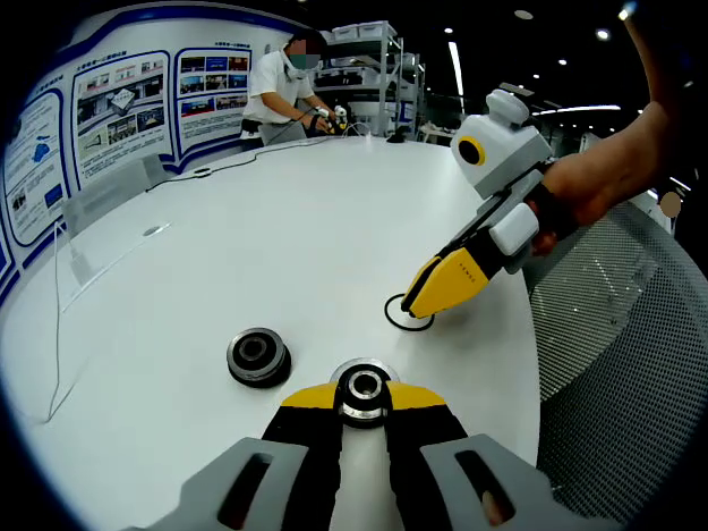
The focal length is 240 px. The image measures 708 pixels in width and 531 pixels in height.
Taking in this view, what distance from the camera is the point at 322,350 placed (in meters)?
0.17

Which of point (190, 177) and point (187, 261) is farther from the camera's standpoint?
point (190, 177)

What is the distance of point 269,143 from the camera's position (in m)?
1.31

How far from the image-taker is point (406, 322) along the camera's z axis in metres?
0.19

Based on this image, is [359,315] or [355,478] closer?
[355,478]

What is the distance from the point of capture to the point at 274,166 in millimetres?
695

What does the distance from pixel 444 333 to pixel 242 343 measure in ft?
0.50

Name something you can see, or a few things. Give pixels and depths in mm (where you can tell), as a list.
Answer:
- loose black rubber ring (386, 314)
- silver-rimmed metal wheel (361, 384): 126 mm
- person (289, 84): 1183 mm

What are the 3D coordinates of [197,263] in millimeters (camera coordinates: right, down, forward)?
(-196, -3, 256)

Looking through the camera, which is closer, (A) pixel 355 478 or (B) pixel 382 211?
(A) pixel 355 478

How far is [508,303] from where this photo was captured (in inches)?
8.00

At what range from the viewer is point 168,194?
55.2 cm

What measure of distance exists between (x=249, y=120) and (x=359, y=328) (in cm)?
159.5

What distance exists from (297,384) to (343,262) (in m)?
0.14

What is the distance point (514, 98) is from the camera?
12.5cm

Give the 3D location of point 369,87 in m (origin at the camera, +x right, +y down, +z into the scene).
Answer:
(0.138, -1.666, 1.805)

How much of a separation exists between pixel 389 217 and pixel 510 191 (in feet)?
0.70

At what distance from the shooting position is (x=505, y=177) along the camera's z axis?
152 millimetres
